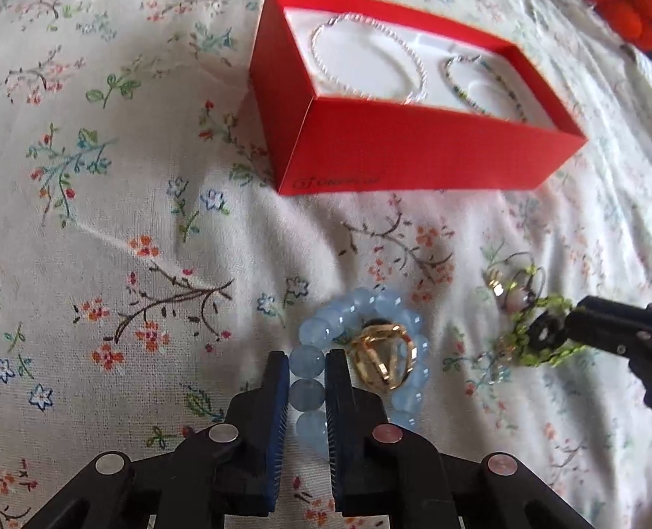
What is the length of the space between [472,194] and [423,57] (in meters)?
0.085

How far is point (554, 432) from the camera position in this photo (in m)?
0.157

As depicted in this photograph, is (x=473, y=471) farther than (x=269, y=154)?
No

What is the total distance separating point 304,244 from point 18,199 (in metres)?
0.132

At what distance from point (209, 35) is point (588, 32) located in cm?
63.3

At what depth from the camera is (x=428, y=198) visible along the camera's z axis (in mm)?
184

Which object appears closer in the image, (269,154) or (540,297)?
(269,154)

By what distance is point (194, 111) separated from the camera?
15.6 cm

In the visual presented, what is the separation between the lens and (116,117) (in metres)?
0.143

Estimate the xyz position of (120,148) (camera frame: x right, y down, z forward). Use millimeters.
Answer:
(-90, -51, 138)

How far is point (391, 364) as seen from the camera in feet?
0.456

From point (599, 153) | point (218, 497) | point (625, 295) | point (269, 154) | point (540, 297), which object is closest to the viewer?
point (218, 497)

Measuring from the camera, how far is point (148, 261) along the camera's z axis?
127mm

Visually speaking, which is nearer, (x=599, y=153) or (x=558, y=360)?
(x=558, y=360)

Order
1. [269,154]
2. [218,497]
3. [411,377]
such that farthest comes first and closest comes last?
[269,154] > [411,377] > [218,497]

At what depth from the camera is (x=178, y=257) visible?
132 mm

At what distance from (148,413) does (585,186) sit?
0.328 m

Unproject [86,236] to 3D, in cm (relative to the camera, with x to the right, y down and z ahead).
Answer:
(-9.4, -1.1, 12.2)

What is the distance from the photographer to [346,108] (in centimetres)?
11.9

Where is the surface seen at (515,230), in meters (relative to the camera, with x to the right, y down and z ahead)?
(0.113, -0.020, 0.199)

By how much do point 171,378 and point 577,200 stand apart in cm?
28.5

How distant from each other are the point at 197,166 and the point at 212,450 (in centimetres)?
11.5

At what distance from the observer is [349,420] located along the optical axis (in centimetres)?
8.4
